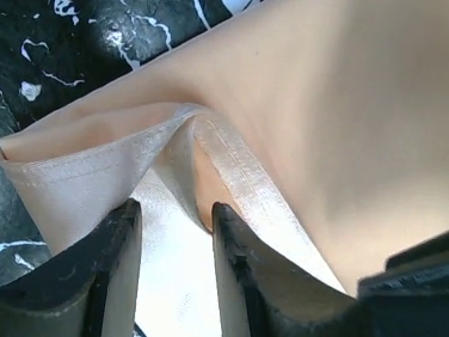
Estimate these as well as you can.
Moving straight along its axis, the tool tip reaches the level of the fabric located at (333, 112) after 48 millimetres.
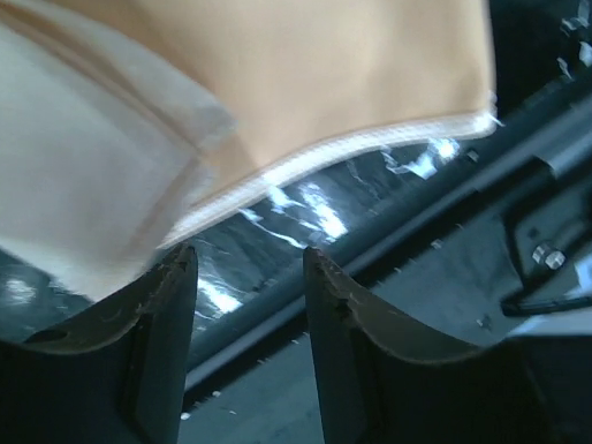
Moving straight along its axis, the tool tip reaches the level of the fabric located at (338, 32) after 55 millimetres.
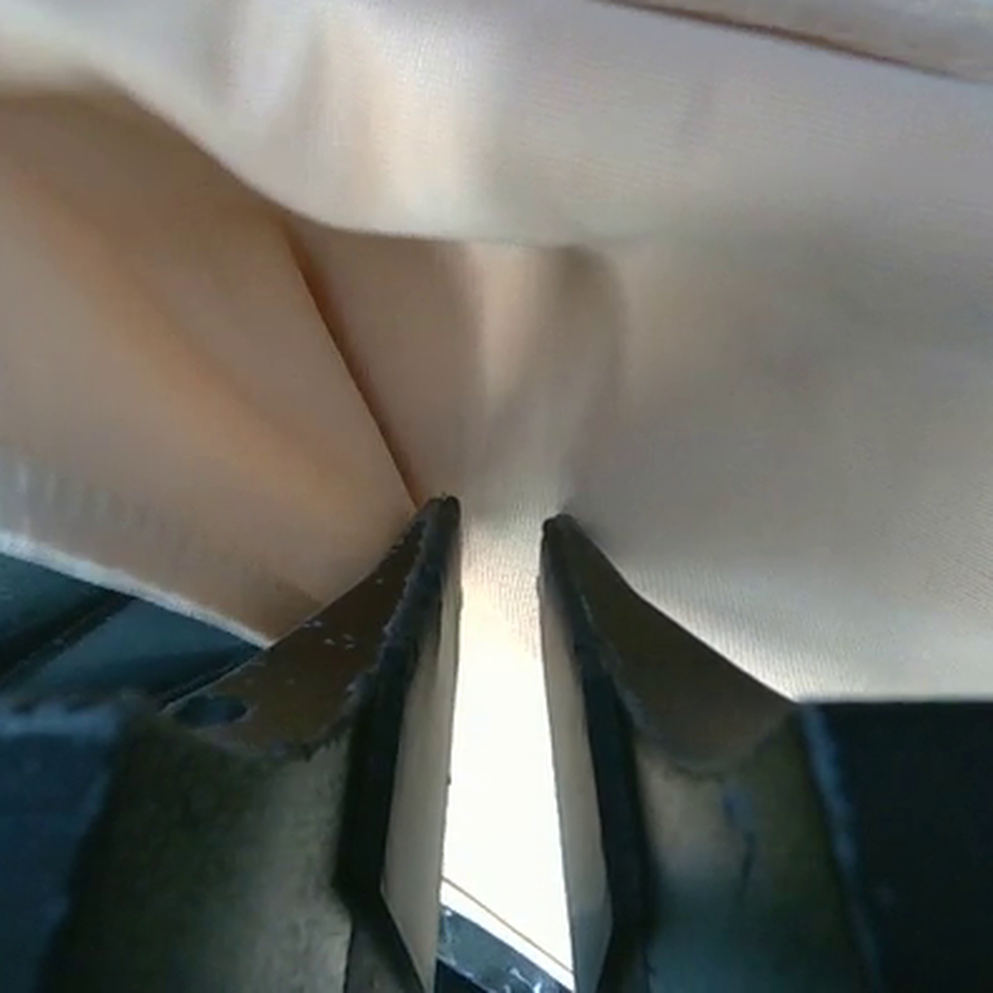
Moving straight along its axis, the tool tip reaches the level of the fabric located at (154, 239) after 12 millimetres.
